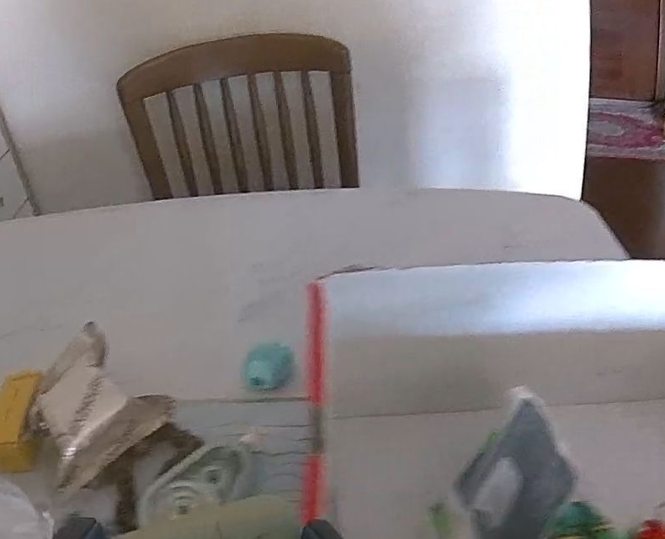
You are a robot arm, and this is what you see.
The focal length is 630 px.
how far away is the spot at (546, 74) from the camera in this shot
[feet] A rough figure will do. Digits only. 4
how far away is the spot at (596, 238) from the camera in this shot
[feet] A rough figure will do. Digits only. 2
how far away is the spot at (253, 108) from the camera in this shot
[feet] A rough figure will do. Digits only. 4
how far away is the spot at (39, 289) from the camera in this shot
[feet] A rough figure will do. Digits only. 2
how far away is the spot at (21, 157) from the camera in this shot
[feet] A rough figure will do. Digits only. 4
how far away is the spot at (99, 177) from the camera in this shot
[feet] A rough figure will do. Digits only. 4
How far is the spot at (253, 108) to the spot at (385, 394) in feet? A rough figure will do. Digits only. 3
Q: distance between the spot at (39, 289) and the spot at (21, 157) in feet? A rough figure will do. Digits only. 3
